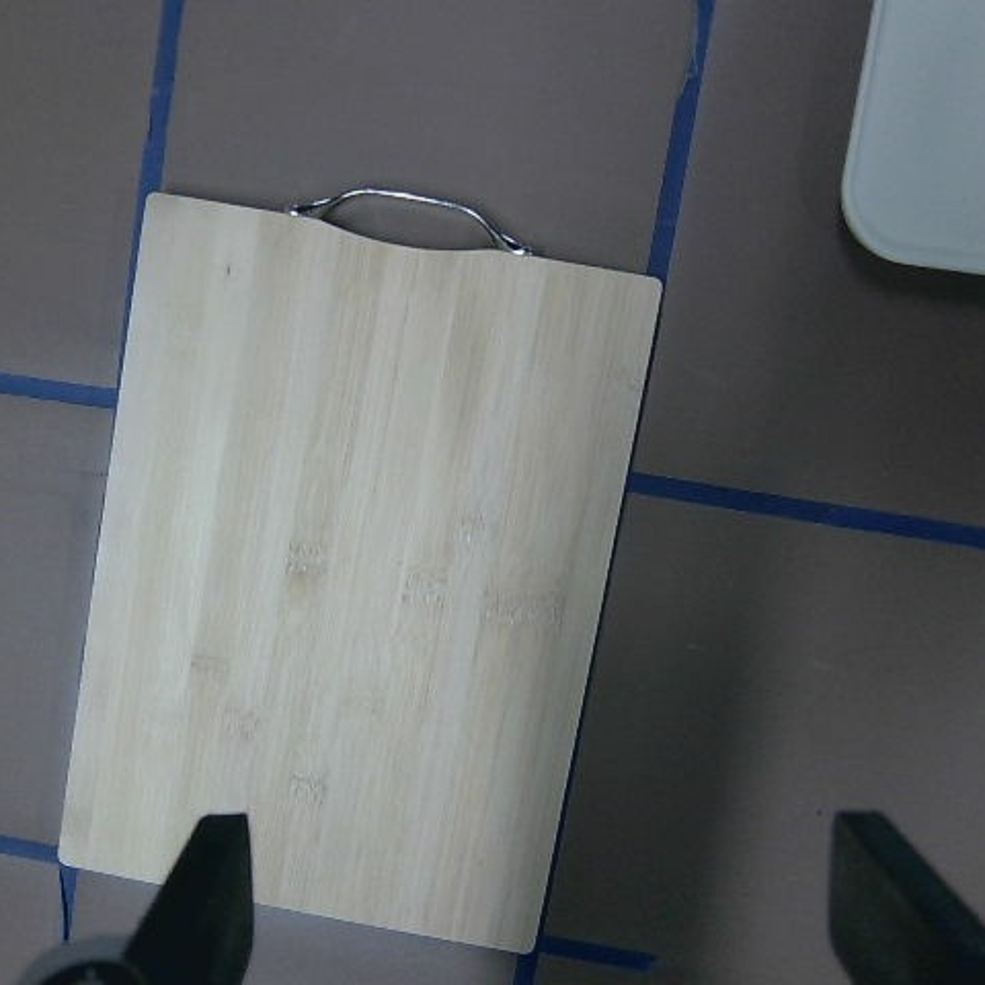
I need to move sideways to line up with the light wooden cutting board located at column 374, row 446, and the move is five centimetres left.
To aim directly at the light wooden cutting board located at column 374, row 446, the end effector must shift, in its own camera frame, up.
